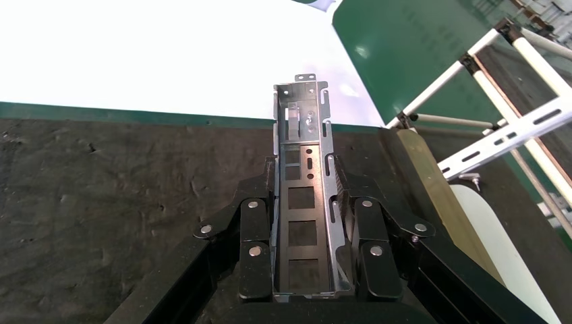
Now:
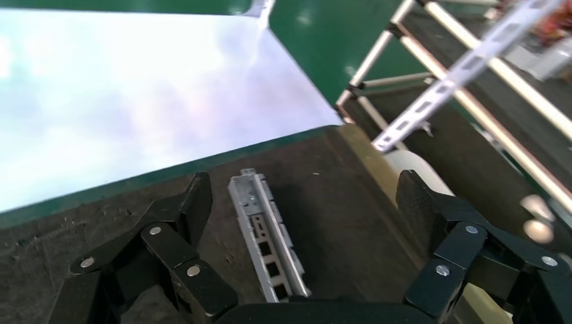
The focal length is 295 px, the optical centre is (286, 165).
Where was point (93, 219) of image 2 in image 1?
[37, 140]
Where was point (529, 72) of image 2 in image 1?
out of view
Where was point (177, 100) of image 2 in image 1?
[213, 60]
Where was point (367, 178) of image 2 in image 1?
[423, 202]
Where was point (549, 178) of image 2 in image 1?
out of view
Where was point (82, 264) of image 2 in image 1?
on the gripper
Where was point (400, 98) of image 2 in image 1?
[452, 141]
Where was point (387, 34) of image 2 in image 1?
[458, 66]
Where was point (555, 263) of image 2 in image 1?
on the gripper
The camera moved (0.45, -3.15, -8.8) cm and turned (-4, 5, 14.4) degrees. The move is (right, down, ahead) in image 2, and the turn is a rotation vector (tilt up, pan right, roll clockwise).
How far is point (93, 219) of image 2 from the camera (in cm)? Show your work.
Match in image 1: (37, 140)
Lens distortion: small
Corrected for the turn = (37, 140) rotated by (4, -5, -14.4) degrees = (-12, 188)
Parallax in x = -12 - 93 = -105 px
Pixels from centre = -12 - 286 = -298 px
Depth = (focal length * move right - pixels from centre * move ahead) / parallax = (295 * 0.45 - (-298) * (-8.8)) / (-105) = (132.75 - 2622.4) / (-105) = -2489.65 / (-105) = 23.7 cm
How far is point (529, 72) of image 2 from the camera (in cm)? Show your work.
Match in image 1: out of view, so can't triangulate
Depth ≈ 101.3 cm
